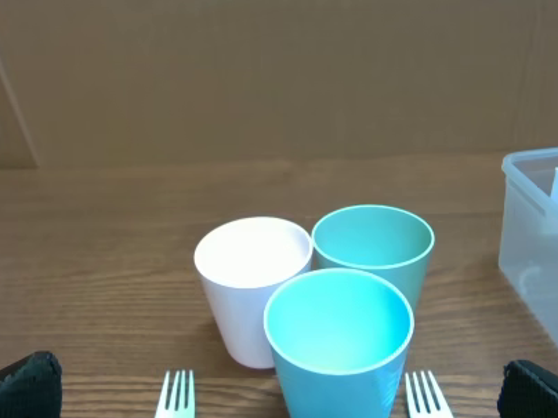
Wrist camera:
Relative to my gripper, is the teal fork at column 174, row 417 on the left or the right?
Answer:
left
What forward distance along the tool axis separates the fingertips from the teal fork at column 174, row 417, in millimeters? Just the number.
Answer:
121
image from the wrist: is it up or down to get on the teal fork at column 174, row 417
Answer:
down
